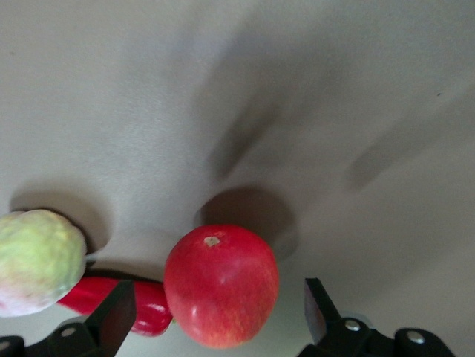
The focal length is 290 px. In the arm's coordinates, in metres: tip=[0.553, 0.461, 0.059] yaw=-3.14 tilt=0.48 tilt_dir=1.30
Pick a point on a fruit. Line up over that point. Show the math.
Fruit: at (221, 284)
Going straight down, the gripper lands at: (220, 284)
Gap right in the picture ≈ 0.001 m
Gap up in the picture ≈ 0.006 m
Picture right, in the arm's axes = (cos(yaw), sin(yaw)) = (cos(-3.14), sin(-3.14)) = (-1.000, -0.002)
Picture up, in the arm's axes = (-sin(yaw), cos(yaw)) = (0.002, -1.000)
Move = gap right × picture right + gap up × picture up = 0.001 × (-1.000, -0.002) + 0.006 × (0.002, -1.000) = (-0.001, -0.006) m
Target = tip + move = (0.553, 0.461) + (-0.001, -0.006) = (0.552, 0.455) m
Distance to move = √((-0.001)² + (-0.006)²) = 0.006 m
Lined up before the move (within 0.02 m)? 0.006 < 0.02, so yes
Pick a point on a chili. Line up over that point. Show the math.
Chili: at (142, 301)
Going straight down, the gripper lands at: (220, 284)
Gap right in the picture ≈ -0.074 m
Gap up in the picture ≈ -0.072 m
Picture right, in the arm's axes = (cos(yaw), sin(yaw)) = (cos(-3.14), sin(-3.14)) = (-1.000, -0.002)
Picture up, in the arm's axes = (-sin(yaw), cos(yaw)) = (0.002, -1.000)
Move = gap right × picture right + gap up × picture up = -0.074 × (-1.000, -0.002) + (-0.072) × (0.002, -1.000) = (0.074, 0.072) m
Target = tip + move = (0.553, 0.461) + (0.074, 0.072) = (0.627, 0.533) m
Distance to move = √(0.074² + 0.072²) = 0.103 m
Lined up before the move (within 0.02 m)? 0.103 ≥ 0.02, so no
